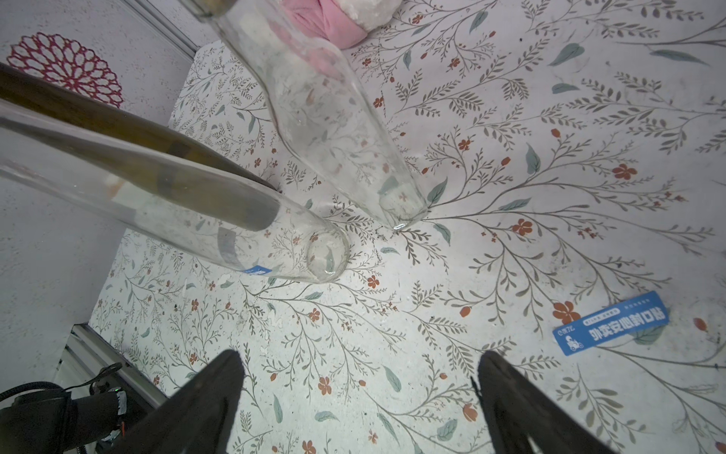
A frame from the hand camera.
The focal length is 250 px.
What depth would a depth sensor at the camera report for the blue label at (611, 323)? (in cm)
20.4

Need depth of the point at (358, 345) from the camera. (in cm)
29.0

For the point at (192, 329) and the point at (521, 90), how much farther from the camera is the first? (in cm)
13.6

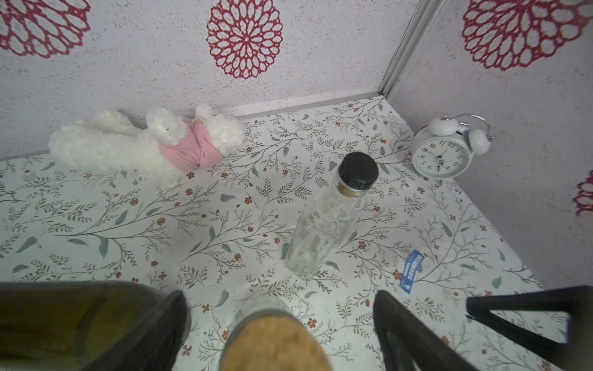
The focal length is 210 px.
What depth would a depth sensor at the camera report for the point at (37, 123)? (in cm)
43.6

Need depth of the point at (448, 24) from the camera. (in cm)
49.2

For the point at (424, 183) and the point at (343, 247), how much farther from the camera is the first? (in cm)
8.9

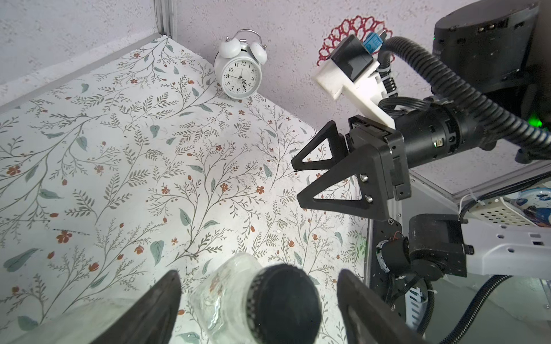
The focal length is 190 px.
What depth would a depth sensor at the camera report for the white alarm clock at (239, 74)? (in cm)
45.6

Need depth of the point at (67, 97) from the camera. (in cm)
36.7

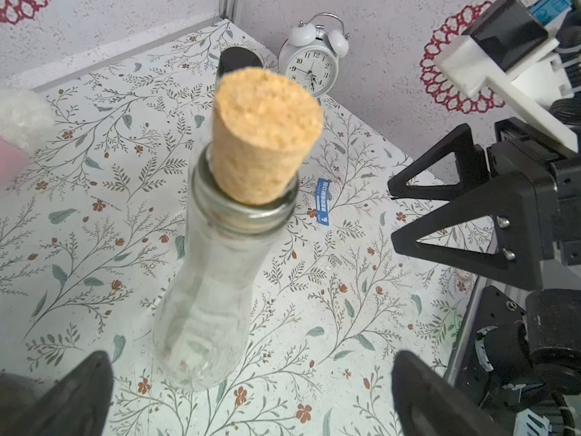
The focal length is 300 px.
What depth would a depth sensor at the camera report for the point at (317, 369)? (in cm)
36.9

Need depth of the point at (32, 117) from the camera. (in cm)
30.7

